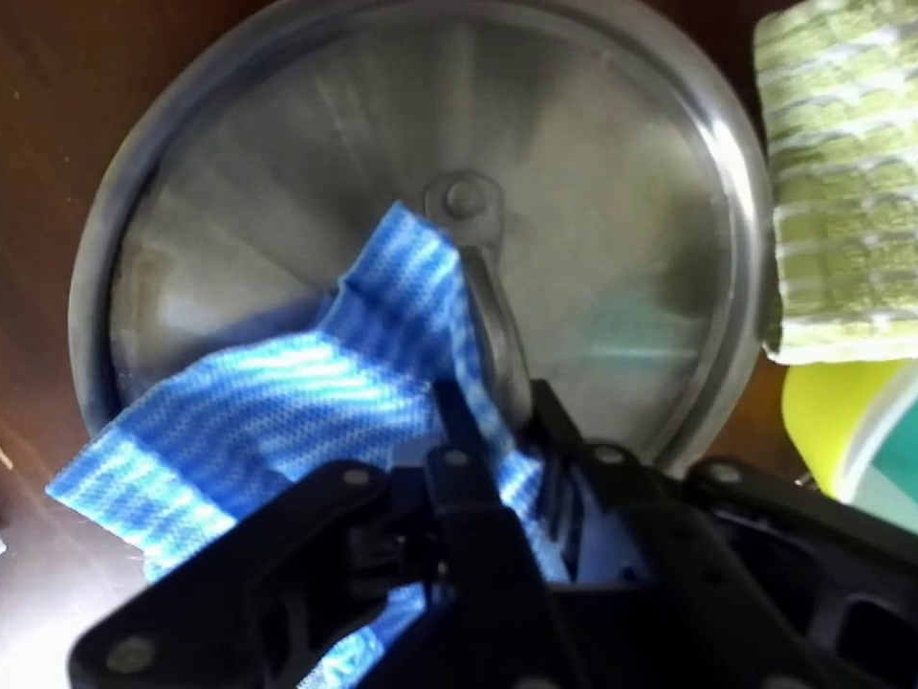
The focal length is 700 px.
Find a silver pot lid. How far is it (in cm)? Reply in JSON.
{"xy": [359, 99], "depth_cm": 19.4}
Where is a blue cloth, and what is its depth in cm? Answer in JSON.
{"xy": [350, 376], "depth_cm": 17.6}
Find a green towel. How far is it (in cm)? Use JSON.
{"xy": [864, 60], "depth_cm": 17.5}
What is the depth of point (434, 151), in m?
0.20
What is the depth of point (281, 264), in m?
0.21
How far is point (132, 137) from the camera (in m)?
0.19
